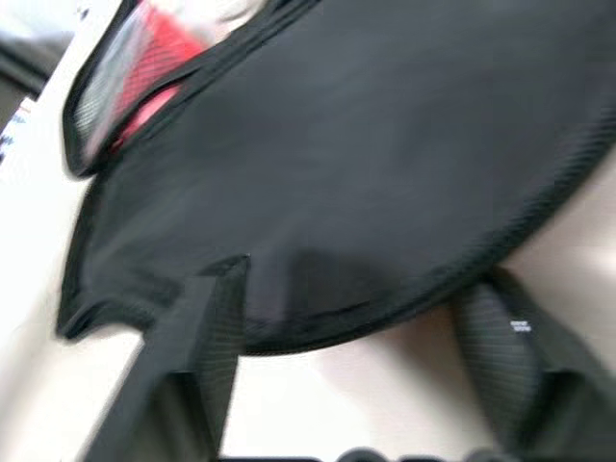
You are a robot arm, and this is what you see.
Input: what is distance of pixel (498,287) to the camera
(in millimetres) A rough figure will do. Just the number.
Output: 72
Input: what is distance of pixel (527,379) to the camera
(in millimetres) A rough figure will do. Just the number.
Output: 62
Input: what is distance of pixel (457,311) to the camera
(in millimetres) A rough figure will do. Just the number.
Output: 78
Input: what is distance of pixel (478,358) to the camera
(in millimetres) A rough figure will do. Just the number.
Output: 74
